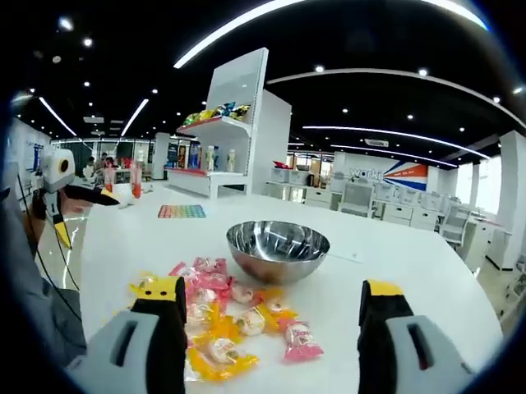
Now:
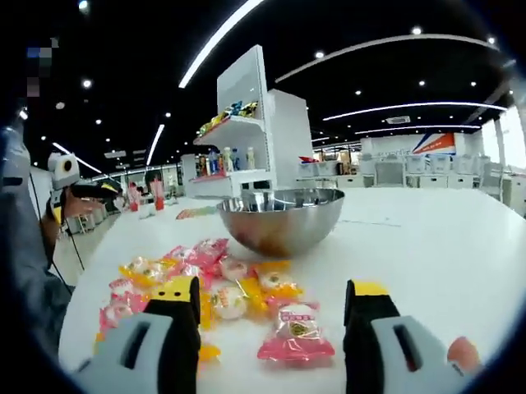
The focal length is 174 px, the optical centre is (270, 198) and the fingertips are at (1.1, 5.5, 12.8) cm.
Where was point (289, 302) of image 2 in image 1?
[292, 323]
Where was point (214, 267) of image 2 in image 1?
[227, 292]
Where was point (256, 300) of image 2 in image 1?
[271, 322]
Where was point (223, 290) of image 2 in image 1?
[247, 316]
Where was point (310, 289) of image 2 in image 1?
[302, 313]
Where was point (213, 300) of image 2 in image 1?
[239, 323]
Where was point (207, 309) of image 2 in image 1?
[227, 325]
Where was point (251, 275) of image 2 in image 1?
[258, 300]
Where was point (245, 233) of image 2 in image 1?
[251, 267]
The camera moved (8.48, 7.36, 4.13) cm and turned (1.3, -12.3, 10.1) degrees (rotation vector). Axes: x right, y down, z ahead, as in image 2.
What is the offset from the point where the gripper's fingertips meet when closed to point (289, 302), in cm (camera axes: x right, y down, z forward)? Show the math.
In image 1: (292, 323)
Lens distortion: too large to triangulate
Depth ≈ 14.6 cm
Right of the camera ≈ 1.8 cm
Down from the camera ≈ 10.2 cm
Offset = (right, down, depth) - fingertips = (1.8, 10.2, 14.6) - (1.1, 5.5, 12.8) = (0.7, 4.7, 1.8) cm
Would closing now pinch that exact spot? no
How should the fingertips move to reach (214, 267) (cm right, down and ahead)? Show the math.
In image 1: (227, 292)
Lens distortion: large, but it has little effect on this depth
Corrected for the turn = (227, 292) rotated by (-1.3, 12.3, -10.1) degrees = (282, 298)
Parallax in x = 282 - 214 = 68 px
Pixels from centre = 282 - 270 = 12 px
Depth = (focal length · move right - pixels from centre · move ahead) / parallax = (174 · 8.48 - 12 · 4.13) / 68 = (1475.52 - 49.56) / 68 = 1425.96 / 68 = 21.0 cm
Right of the camera ≈ -7.4 cm
Down from the camera ≈ 9.2 cm
Offset = (right, down, depth) - fingertips = (-7.4, 9.2, 21.0) - (1.1, 5.5, 12.8) = (-8.5, 3.7, 8.2) cm
Would closing now pinch that exact spot? no
